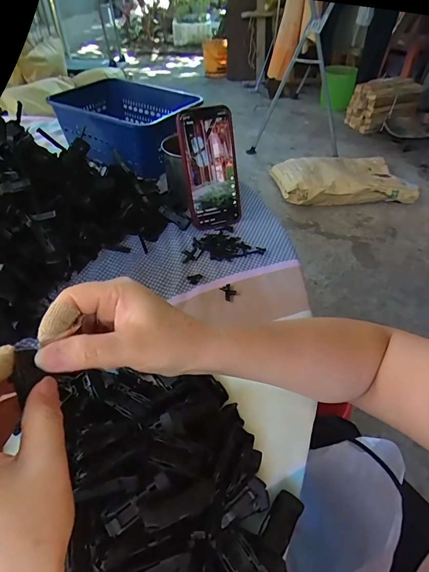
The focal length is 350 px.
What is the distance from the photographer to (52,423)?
0.611 ft

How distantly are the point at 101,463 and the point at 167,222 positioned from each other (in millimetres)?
362

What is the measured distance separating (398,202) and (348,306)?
957mm

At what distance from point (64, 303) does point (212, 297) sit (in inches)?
8.33

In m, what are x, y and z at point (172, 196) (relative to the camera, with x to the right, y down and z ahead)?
(-0.068, -0.144, 0.571)

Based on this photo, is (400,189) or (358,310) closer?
(358,310)

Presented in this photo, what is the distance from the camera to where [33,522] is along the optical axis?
6.05 inches

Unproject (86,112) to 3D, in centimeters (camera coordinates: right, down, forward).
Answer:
(-21.6, -29.4, 59.9)

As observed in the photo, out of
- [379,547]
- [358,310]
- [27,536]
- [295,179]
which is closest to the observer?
[27,536]

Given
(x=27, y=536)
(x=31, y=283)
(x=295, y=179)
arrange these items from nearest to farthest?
1. (x=27, y=536)
2. (x=31, y=283)
3. (x=295, y=179)

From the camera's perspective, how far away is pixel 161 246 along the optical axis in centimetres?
49.9

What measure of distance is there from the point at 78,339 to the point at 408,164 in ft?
9.230

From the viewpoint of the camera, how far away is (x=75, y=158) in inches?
18.29

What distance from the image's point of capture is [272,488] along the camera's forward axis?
0.283m

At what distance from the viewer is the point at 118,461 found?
21.9 centimetres

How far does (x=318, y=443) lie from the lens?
42.1 cm

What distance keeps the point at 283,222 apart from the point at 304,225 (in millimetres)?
117

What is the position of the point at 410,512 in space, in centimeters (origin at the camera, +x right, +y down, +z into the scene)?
(27.6, 31.9, 49.8)

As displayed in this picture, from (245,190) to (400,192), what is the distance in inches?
73.24

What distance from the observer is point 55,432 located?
0.184 meters

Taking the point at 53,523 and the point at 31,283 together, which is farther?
the point at 31,283

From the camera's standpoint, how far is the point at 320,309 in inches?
59.29

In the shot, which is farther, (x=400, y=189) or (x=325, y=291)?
(x=400, y=189)
